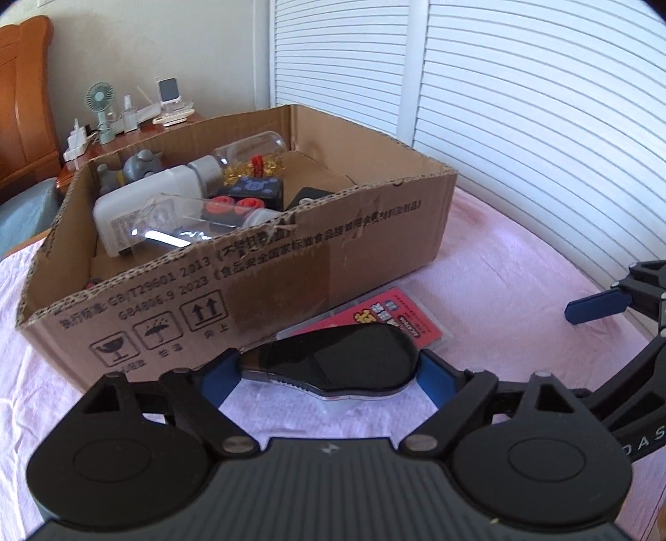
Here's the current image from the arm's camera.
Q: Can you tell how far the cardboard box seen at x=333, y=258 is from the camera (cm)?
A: 15.9 cm
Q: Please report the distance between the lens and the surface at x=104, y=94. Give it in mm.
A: 640 mm
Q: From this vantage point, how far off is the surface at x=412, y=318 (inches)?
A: 7.0 in
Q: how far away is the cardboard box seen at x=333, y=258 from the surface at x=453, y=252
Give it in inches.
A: 5.1 in
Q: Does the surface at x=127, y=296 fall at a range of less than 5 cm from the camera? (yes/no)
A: No
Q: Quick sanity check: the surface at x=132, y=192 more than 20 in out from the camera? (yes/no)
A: No
